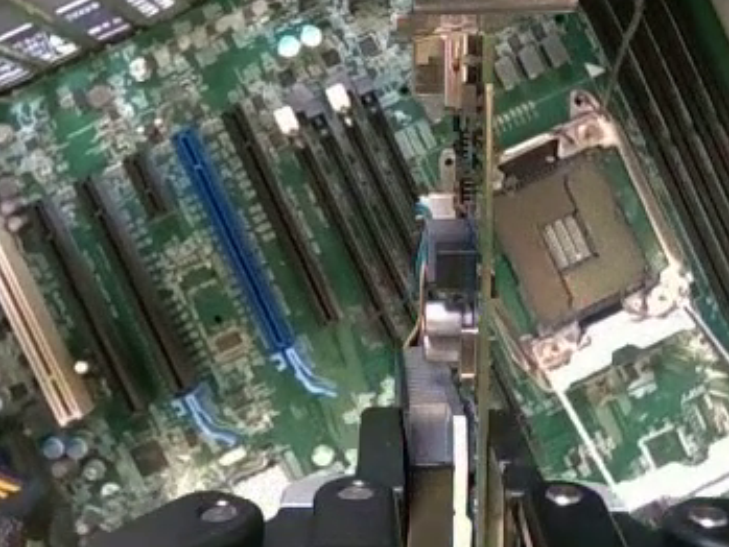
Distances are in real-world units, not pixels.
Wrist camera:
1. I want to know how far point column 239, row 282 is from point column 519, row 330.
Roughly 10.8 cm.
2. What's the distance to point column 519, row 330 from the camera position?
It's roughly 31.8 cm from the lens.
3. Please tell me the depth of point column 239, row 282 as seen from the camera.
It's about 31.0 cm away.
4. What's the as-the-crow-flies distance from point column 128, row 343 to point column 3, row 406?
Somewhere around 5.3 cm.
